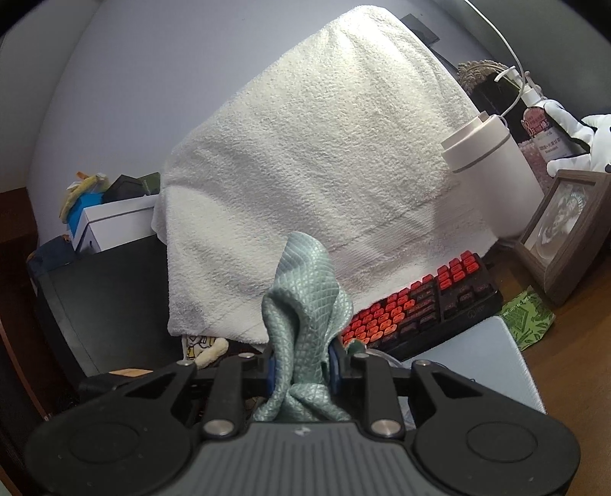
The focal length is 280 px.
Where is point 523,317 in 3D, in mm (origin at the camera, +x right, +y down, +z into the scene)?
(182, 32, 182)

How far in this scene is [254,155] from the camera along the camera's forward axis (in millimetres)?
391

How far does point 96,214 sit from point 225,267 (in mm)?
346

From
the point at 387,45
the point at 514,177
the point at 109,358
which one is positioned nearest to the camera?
the point at 514,177

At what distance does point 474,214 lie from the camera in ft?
1.083

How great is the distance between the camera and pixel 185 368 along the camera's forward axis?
84 millimetres

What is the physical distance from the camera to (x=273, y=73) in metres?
0.357

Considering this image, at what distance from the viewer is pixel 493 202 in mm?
257

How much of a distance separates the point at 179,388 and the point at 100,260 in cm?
51.7

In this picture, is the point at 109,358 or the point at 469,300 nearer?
the point at 469,300

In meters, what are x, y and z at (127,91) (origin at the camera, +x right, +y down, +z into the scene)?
(-0.586, -0.626, 0.665)

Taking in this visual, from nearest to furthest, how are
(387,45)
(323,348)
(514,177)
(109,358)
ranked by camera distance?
1. (323,348)
2. (514,177)
3. (387,45)
4. (109,358)

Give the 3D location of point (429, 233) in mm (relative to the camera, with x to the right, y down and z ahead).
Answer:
(173, -62, 361)

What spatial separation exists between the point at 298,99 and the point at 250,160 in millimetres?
117

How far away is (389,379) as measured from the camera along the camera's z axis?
0.080 metres

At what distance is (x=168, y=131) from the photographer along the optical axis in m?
0.652

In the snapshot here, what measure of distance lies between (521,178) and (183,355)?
60.0 cm

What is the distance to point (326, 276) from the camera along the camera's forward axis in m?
0.125

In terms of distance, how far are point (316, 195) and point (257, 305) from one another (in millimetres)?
183

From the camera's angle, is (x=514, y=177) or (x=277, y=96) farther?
(x=277, y=96)

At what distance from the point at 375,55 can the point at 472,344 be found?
39.4cm

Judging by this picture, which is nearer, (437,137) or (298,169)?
(437,137)

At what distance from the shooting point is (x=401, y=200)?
14.09 inches
